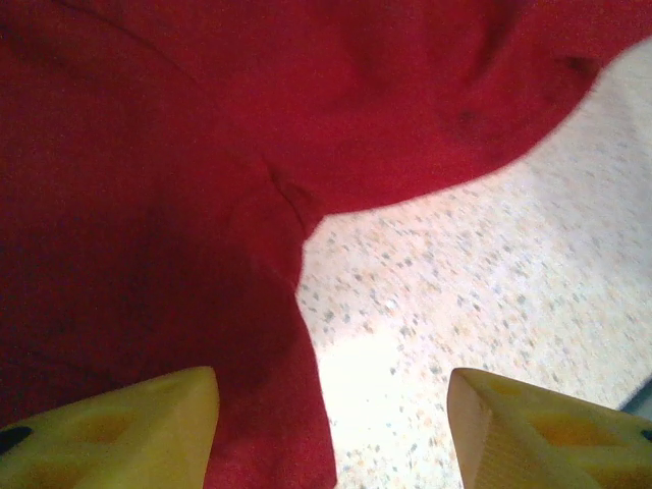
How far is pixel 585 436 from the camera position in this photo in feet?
0.22

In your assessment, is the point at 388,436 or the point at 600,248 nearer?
the point at 388,436

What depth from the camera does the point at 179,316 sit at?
0.11 metres

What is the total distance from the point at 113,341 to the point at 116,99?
6.7 cm

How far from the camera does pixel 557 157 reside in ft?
0.76

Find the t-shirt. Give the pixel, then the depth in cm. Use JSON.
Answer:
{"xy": [154, 204], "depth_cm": 11.2}

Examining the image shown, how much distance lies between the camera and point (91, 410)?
0.07 metres

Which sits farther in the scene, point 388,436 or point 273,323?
point 388,436

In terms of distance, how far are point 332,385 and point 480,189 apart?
12.0cm

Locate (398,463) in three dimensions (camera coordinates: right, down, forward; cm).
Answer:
(3.1, 9.2, 16.6)

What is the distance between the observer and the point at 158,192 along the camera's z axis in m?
0.11

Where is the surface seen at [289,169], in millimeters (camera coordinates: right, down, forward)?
(-12, -26, 137)

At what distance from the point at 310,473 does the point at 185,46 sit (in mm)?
136

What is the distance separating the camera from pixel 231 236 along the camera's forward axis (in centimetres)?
12.0

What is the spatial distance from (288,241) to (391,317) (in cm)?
6.3

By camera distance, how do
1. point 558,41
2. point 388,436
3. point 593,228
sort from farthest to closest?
1. point 593,228
2. point 558,41
3. point 388,436

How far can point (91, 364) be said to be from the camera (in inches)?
4.15

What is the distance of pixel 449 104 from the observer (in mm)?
177
